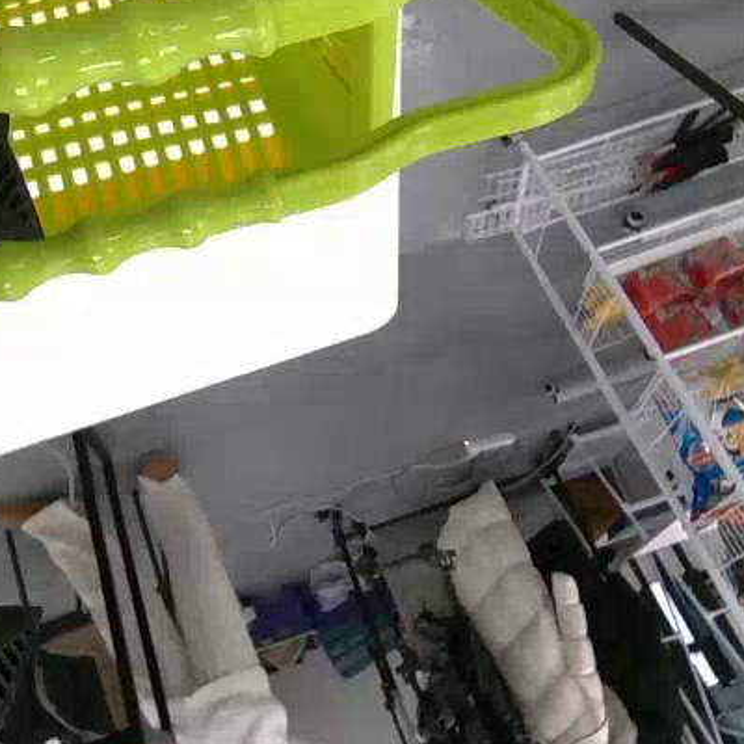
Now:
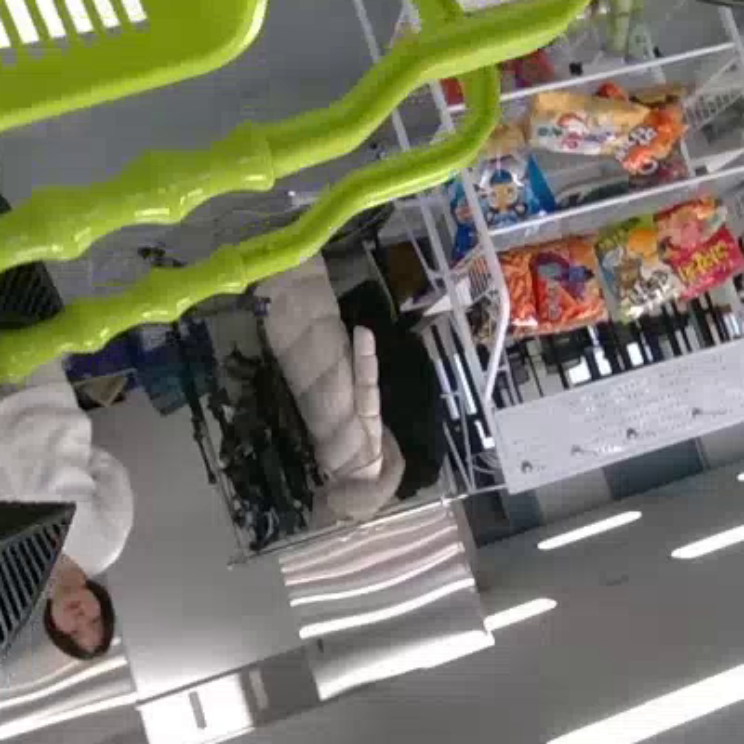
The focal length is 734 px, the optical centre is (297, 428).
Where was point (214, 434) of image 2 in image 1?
[408, 702]
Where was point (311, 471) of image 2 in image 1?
[524, 743]
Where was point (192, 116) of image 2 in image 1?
[368, 385]
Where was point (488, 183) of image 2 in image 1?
[720, 424]
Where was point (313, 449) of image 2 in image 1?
[521, 714]
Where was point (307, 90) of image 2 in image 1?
[479, 347]
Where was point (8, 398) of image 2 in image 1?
[202, 689]
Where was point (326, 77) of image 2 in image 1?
[497, 333]
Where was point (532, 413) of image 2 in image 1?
out of view
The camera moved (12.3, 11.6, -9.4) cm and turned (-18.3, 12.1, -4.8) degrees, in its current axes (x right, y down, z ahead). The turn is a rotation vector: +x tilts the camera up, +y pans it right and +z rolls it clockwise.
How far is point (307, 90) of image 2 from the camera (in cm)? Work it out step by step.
Match in image 1: (479, 347)
Lens distortion: small
With the camera's turn undone = (479, 347) rotated by (18.3, -12.1, 4.8) degrees = (345, 109)
Parallax in x = 345 - 307 = 38 px
Pixels from centre = 345 - 297 = 48 px
Depth = (focal length * move right - pixels from centre * move ahead) / parallax = (734 * 12.3 - 48 * (-9.4)) / 38 = (9028.2 - (-451.2)) / 38 = 9479.4 / 38 = 249.5 cm
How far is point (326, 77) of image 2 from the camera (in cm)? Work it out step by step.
Match in image 1: (497, 333)
Lens distortion: small
With the camera's turn undone = (497, 333) rotated by (18.3, -12.1, 4.8) degrees = (365, 96)
Parallax in x = 365 - 326 = 39 px
Pixels from centre = 365 - 297 = 68 px
Depth = (focal length * move right - pixels from centre * move ahead) / parallax = (734 * 12.3 - 68 * (-9.4)) / 39 = (9028.2 - (-639.2)) / 39 = 9667.4 / 39 = 247.9 cm
